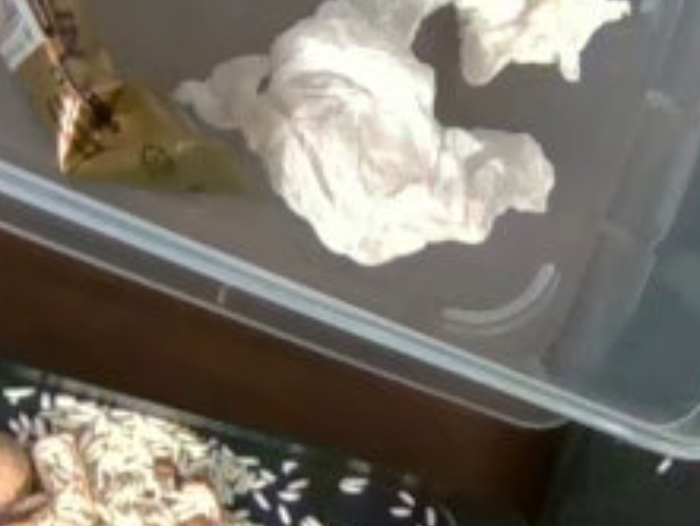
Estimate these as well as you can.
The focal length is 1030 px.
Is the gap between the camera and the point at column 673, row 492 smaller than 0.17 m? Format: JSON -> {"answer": false}
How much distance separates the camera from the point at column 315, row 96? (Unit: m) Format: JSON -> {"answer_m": 0.266}
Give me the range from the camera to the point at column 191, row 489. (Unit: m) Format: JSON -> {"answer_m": 0.294}
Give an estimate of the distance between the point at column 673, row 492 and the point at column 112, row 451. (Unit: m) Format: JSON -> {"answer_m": 0.179}
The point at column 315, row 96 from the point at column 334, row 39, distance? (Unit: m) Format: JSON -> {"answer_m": 0.015}
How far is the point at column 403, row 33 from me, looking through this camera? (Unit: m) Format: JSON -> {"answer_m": 0.288}
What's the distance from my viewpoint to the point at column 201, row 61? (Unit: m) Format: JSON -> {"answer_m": 0.298}
